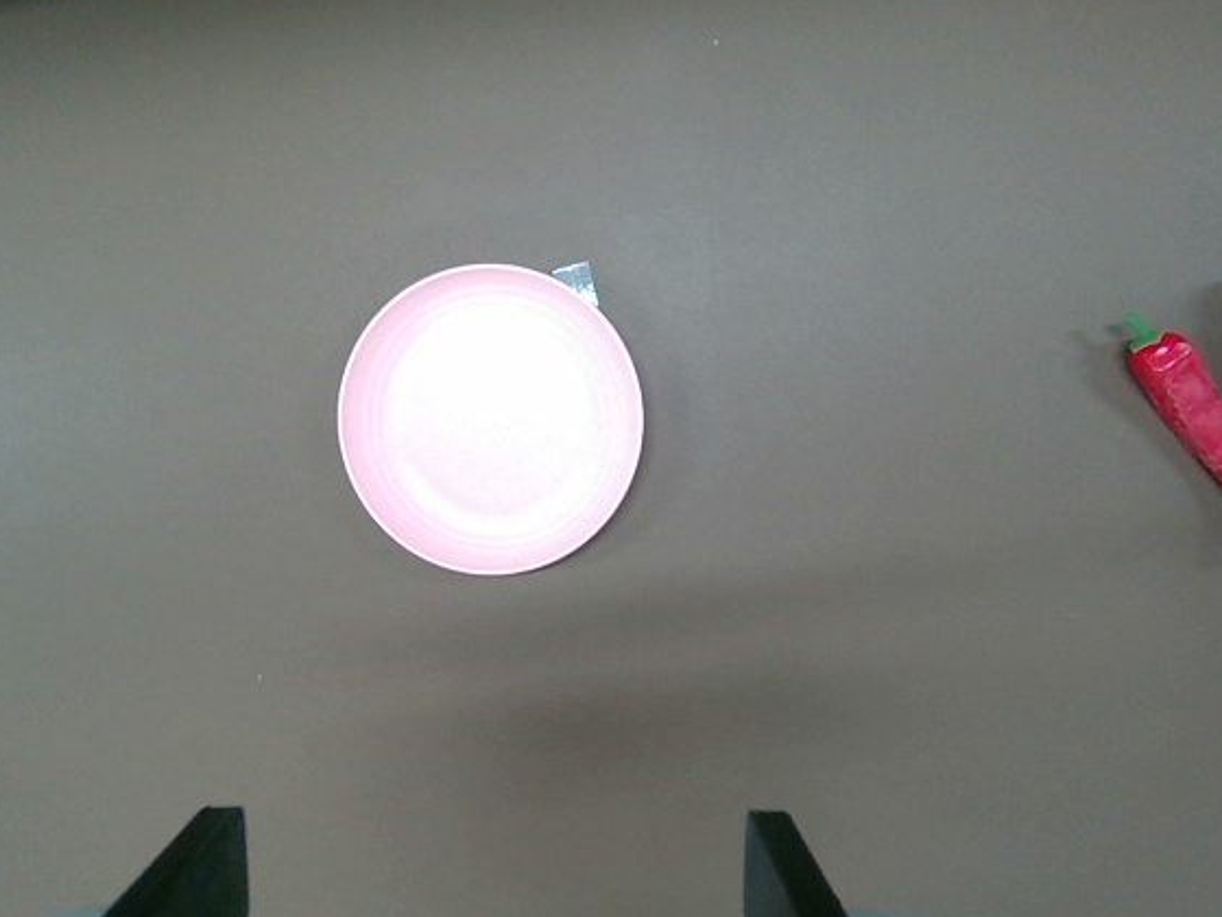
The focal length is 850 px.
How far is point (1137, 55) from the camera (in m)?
0.498
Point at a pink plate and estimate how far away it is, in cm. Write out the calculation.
Pixel: (489, 407)
Opposite edges: (490, 265), (490, 573)
Apparent size = 573 − 265 = 308 px
True size ≈ 19.7 cm
Distance from the camera = focal length × true size / apparent size = 850 × 19.7 / 308 = 54.4 cm
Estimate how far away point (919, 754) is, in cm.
55.3
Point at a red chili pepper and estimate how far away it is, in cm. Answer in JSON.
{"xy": [1168, 367], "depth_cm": 50.0}
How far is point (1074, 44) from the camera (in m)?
0.501
